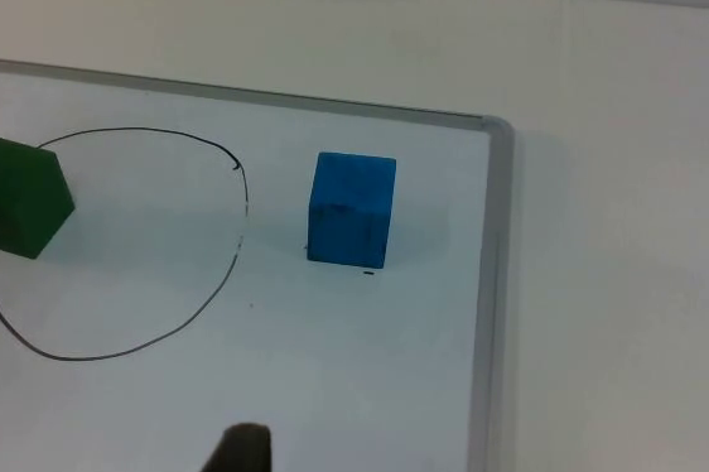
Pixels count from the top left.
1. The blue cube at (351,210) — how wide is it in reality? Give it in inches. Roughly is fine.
2 in
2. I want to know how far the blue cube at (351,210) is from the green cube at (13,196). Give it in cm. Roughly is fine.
20 cm
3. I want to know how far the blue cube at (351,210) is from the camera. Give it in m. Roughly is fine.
0.45 m
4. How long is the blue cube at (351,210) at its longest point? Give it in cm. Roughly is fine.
7 cm
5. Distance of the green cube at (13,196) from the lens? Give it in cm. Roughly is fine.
46 cm
